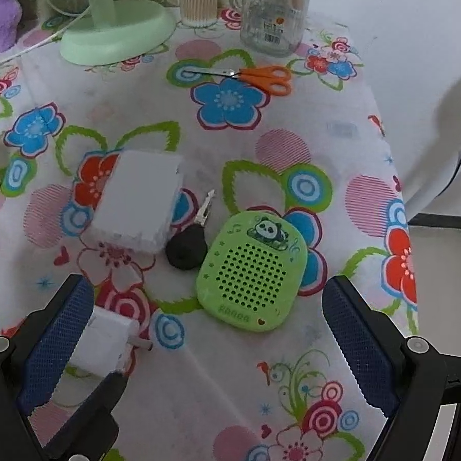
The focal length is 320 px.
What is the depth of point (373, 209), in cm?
26.0
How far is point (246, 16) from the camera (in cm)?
34.6
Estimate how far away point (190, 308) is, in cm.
22.0
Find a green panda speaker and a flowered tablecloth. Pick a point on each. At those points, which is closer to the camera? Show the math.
Green panda speaker: at (254, 268), depth ≈ 22.7 cm
Flowered tablecloth: at (117, 88), depth ≈ 34.8 cm
Depths: 22.7 < 34.8
Closer: green panda speaker
